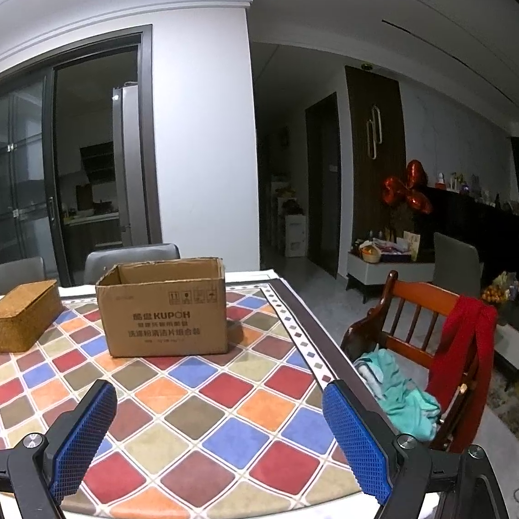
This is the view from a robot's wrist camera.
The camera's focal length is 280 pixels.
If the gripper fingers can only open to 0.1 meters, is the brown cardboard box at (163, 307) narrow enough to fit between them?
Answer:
No.
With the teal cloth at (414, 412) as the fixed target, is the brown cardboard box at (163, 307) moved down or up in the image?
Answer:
Down.
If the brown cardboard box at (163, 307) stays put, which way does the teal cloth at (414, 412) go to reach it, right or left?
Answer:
Left.
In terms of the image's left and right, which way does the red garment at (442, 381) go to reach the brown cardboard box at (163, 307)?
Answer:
Left.
